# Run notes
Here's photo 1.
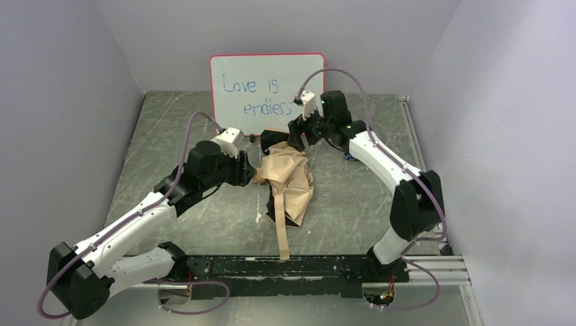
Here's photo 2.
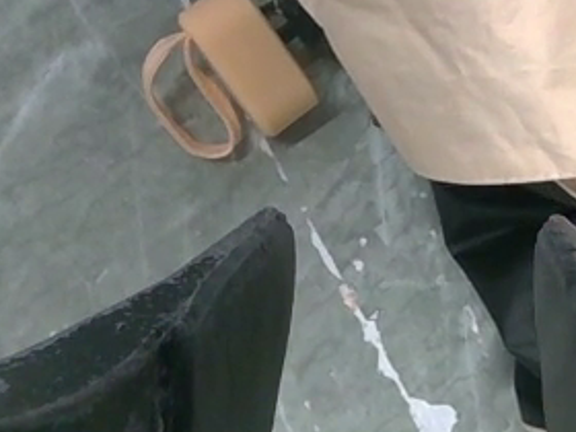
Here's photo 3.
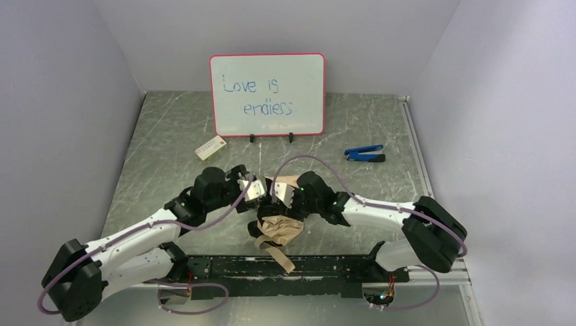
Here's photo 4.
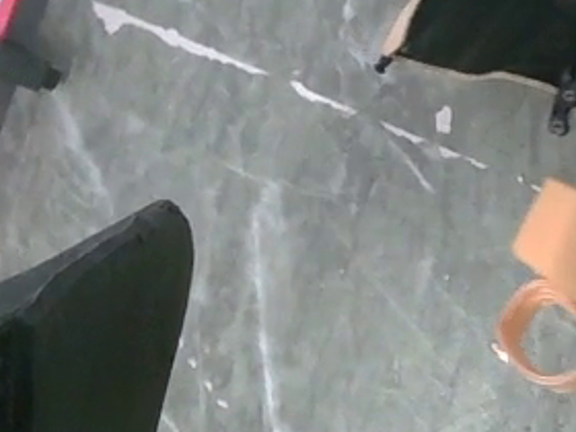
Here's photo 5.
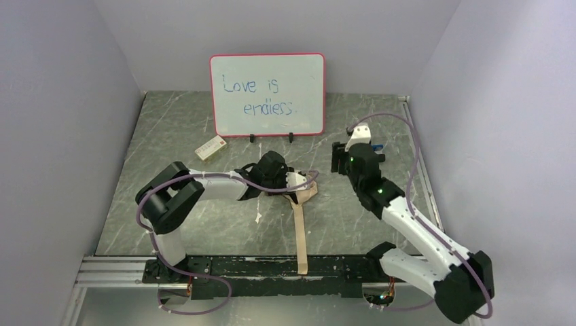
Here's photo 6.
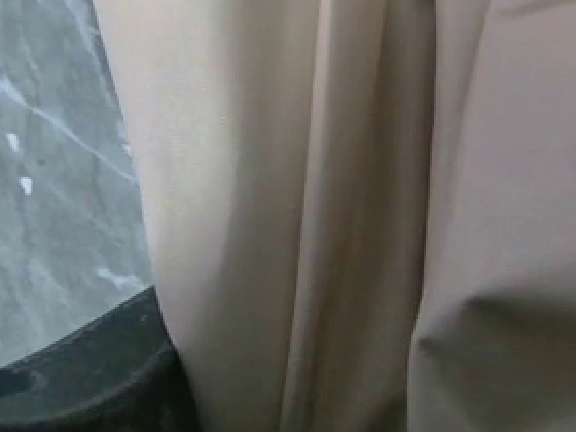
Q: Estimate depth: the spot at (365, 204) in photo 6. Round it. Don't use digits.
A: nine centimetres
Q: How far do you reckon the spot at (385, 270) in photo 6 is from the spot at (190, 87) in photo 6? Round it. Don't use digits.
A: three centimetres
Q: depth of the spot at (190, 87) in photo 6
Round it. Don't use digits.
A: nine centimetres
